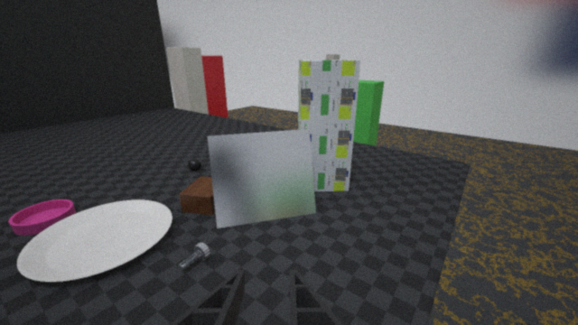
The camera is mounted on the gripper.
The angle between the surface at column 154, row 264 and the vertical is 90 deg.
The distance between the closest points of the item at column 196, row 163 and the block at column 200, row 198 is 9 centimetres.
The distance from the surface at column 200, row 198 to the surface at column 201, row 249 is 10 centimetres.
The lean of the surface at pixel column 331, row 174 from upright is 0 deg.
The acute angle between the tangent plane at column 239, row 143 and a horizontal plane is 71 deg.
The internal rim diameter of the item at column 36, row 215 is 6 centimetres.
